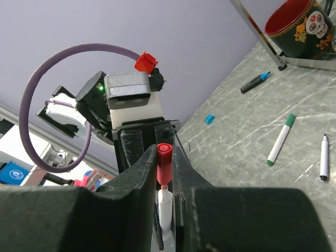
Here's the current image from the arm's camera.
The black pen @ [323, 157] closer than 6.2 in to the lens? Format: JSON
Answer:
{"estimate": false}
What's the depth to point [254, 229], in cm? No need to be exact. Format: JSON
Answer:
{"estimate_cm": 3}
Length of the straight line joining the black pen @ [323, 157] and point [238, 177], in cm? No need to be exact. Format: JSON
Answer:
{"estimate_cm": 18}
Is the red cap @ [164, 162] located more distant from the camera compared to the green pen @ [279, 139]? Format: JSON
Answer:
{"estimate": false}
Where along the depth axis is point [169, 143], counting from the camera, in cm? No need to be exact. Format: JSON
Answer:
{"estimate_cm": 23}
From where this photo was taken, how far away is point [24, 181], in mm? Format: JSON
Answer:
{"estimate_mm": 796}
